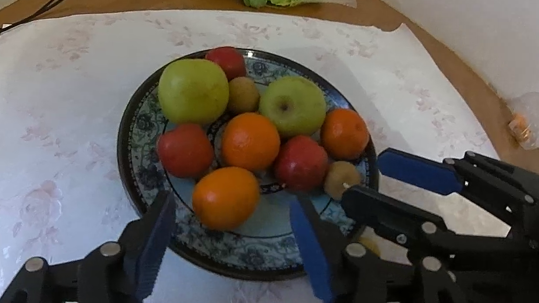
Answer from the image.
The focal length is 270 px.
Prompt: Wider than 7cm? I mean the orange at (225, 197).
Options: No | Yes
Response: No

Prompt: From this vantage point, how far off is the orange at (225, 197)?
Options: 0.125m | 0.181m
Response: 0.125m

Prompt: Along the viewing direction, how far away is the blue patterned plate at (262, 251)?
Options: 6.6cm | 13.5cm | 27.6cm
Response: 13.5cm

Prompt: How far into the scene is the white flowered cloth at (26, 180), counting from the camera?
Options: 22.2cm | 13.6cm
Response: 13.6cm

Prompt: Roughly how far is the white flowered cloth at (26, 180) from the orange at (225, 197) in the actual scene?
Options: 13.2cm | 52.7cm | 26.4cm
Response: 13.2cm

